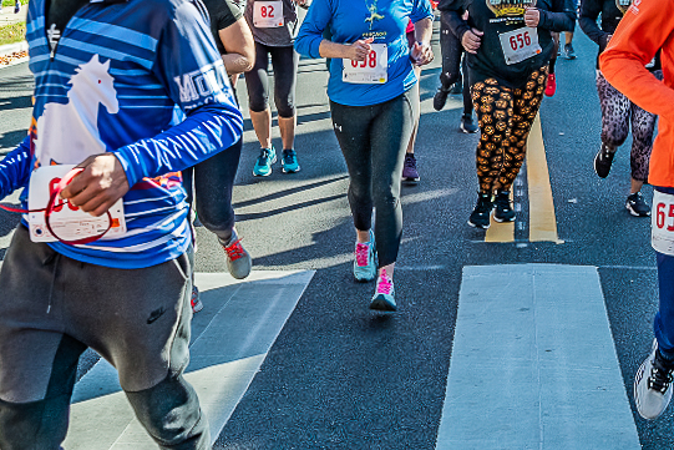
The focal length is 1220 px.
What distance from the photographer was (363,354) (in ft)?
18.9

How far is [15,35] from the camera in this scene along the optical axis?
2128 centimetres

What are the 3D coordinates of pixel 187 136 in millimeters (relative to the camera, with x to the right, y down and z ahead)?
(-403, -242, 3365)

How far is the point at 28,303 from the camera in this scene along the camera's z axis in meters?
3.38

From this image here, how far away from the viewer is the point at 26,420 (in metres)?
3.37

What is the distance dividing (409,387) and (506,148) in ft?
9.79

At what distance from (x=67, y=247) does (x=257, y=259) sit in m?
4.11

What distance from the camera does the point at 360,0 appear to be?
6.80 meters

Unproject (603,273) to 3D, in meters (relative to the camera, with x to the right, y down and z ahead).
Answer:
(1.53, 0.28, 6.90)

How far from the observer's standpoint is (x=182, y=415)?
361cm

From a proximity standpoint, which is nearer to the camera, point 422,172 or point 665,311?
point 665,311

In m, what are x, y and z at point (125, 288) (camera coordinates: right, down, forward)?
(-0.57, 0.17, 3.43)

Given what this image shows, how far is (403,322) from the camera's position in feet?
20.4

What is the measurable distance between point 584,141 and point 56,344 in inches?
334

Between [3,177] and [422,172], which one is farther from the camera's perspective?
[422,172]

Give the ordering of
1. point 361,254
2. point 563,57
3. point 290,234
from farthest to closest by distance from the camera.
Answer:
point 563,57 → point 290,234 → point 361,254

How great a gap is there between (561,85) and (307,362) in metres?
10.2

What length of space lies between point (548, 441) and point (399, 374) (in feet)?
3.22

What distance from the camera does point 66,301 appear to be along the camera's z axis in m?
3.41

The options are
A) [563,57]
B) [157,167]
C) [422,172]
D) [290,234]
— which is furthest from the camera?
[563,57]

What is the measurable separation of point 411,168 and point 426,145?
1576mm

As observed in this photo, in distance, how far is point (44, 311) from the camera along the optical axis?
339 cm

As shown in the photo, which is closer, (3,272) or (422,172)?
(3,272)
